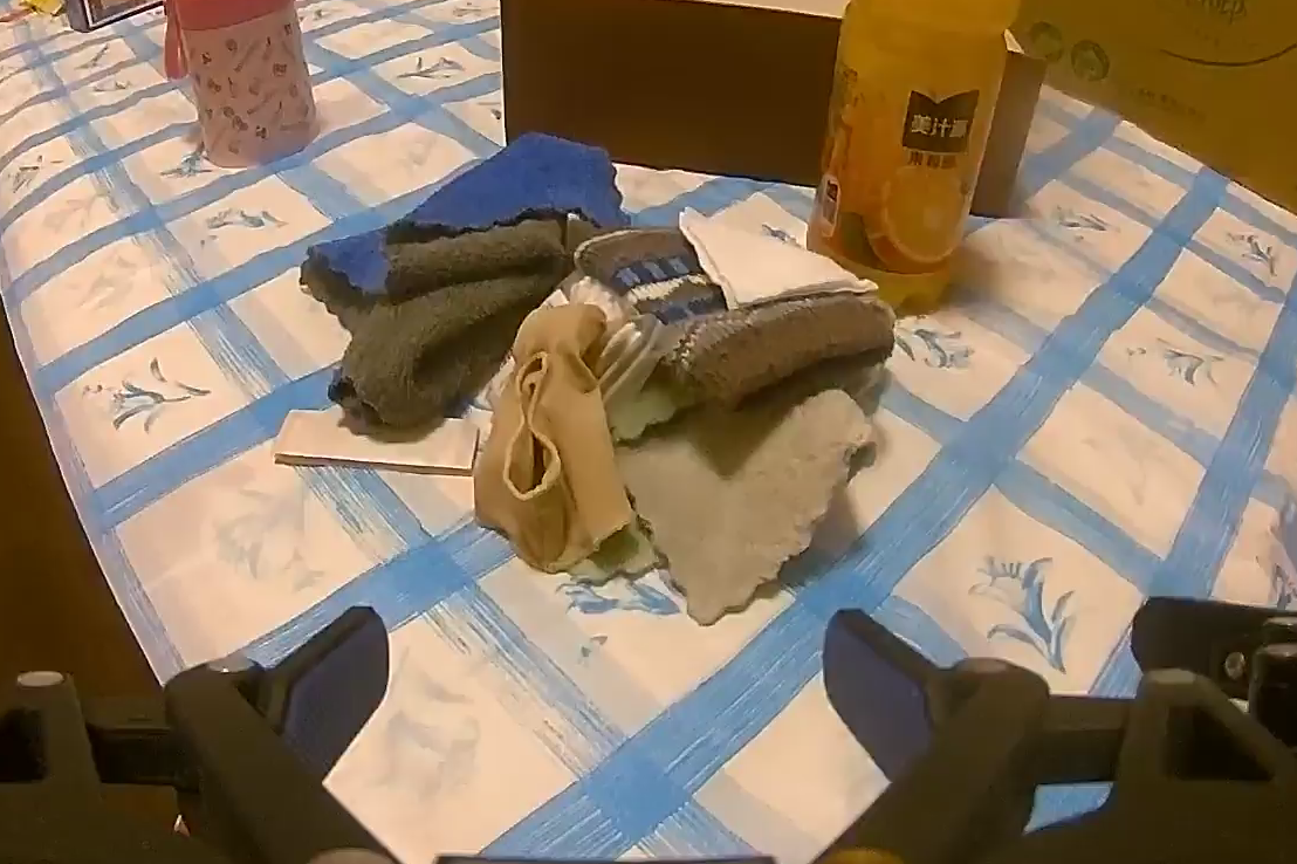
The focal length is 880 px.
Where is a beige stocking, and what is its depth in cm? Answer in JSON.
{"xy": [549, 441], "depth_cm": 32.6}
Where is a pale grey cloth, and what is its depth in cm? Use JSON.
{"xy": [748, 500], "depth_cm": 33.3}
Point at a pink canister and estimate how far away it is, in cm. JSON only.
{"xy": [245, 55], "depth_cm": 51.1}
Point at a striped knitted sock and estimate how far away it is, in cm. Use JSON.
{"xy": [748, 324], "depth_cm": 33.8}
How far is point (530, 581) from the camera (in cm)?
32.7
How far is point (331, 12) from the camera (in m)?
0.795
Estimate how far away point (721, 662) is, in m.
0.303
